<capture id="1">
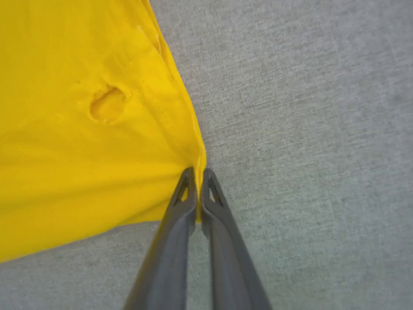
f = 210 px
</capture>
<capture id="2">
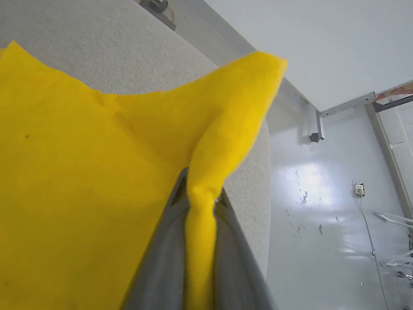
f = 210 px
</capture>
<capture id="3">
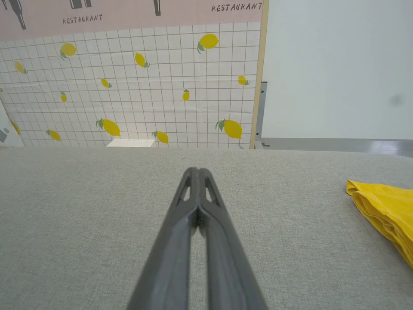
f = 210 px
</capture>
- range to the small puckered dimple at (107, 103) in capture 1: 10 cm
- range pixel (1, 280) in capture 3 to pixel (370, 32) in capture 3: 132 cm
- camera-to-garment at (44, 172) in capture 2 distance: 13 cm
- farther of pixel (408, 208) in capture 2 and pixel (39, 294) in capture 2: Pixel (408, 208) in capture 2
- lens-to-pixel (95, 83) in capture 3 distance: 92 cm
